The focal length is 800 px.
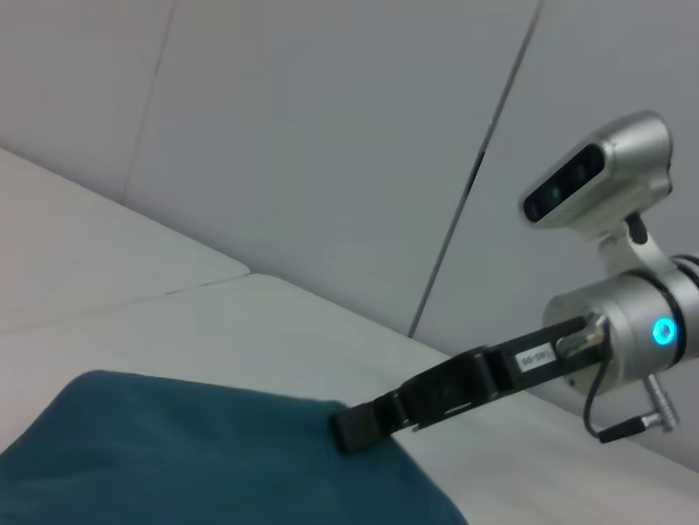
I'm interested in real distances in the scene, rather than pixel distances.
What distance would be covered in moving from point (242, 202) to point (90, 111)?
21.6 centimetres

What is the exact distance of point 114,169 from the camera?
36.04 inches

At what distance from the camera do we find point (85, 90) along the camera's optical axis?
91.5 cm

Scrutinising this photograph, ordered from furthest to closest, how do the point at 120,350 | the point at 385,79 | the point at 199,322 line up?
the point at 385,79 → the point at 199,322 → the point at 120,350

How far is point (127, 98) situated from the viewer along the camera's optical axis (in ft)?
2.951

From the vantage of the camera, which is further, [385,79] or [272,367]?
[385,79]

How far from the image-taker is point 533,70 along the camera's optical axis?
76.1cm

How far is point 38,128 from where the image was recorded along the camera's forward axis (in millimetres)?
942

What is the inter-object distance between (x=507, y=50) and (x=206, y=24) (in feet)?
1.043

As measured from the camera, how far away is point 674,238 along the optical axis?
0.738m

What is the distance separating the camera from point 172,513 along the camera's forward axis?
14.62 inches

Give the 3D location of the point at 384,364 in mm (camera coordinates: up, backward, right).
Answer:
(-91, -712, 31)

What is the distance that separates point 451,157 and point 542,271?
0.461 ft

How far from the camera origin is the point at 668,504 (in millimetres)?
627

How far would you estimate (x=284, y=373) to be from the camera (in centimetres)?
61.1

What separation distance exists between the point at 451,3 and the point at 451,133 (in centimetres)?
12.2

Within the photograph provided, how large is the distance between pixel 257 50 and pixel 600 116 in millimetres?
349

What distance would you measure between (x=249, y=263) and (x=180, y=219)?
0.098m

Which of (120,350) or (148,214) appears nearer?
(120,350)

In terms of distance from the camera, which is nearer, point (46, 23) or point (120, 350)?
point (120, 350)

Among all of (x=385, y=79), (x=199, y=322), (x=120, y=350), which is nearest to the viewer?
(x=120, y=350)

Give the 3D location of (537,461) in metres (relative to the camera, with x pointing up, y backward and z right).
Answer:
(-0.152, -0.621, 0.143)

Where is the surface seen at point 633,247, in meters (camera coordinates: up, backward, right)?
(0.009, -0.486, 0.167)
